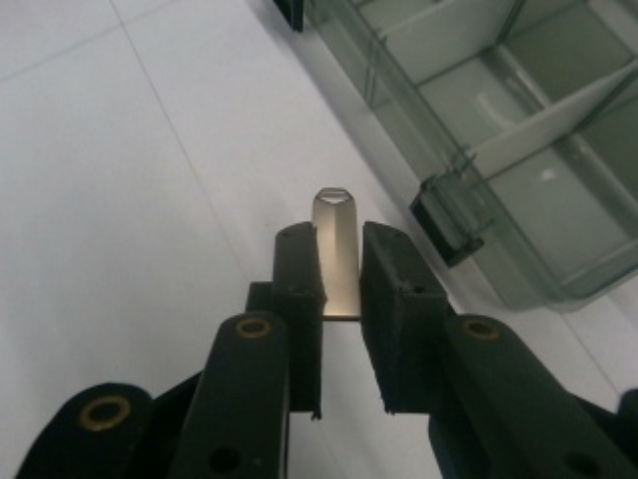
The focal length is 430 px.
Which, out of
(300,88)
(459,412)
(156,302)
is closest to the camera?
(459,412)

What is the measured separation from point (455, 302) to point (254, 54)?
13.3cm

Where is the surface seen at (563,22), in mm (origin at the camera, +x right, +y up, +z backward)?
(83, 74, -150)

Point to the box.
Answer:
(515, 158)

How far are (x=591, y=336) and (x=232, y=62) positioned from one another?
17.5cm

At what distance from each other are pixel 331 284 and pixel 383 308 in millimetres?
16

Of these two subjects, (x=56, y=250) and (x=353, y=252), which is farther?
(x=56, y=250)

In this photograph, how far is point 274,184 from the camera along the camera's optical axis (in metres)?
0.17

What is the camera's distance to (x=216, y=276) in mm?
162

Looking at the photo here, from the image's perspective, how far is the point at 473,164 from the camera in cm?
12.6

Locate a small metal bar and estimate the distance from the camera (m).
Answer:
(335, 234), 0.095 m

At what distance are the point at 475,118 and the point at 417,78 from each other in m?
0.03

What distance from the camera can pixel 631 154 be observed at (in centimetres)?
15.4

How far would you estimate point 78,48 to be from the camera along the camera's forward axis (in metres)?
0.19

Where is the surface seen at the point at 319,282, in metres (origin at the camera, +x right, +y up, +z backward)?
(0.000, -0.008, -0.080)

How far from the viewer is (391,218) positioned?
0.17m

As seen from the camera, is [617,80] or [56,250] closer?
[617,80]

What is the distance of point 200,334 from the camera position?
0.16 meters

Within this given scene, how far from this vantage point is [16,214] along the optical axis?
0.561ft
